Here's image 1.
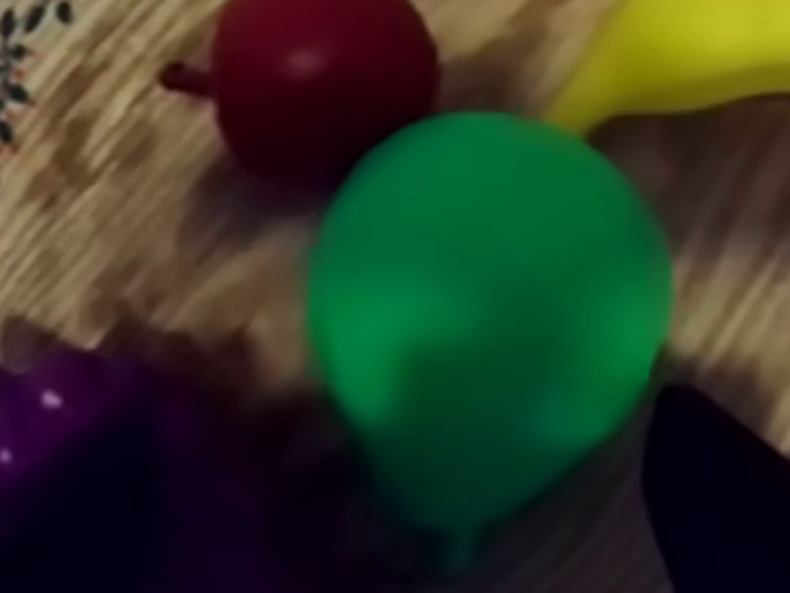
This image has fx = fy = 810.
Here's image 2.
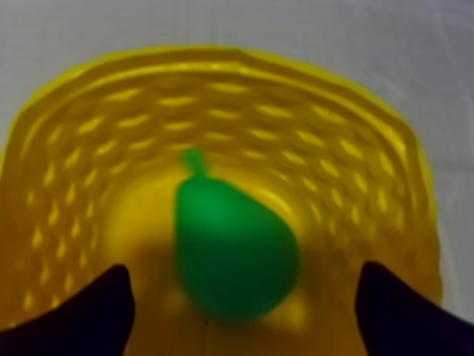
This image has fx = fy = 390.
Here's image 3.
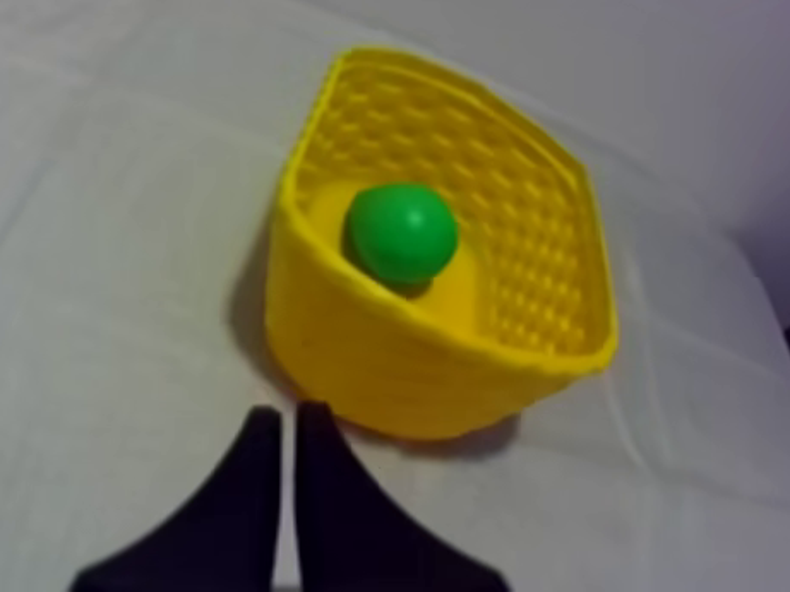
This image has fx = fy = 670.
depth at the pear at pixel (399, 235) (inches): 14
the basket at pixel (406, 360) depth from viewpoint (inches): 11
